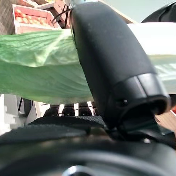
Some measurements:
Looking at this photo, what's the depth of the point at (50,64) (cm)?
9.8 cm
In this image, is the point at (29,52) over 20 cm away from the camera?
nope
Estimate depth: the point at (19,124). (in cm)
77.8 cm
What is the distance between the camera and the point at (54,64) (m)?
0.098 m
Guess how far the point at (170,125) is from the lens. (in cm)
41.9 cm
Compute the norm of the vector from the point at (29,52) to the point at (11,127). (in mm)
846 mm
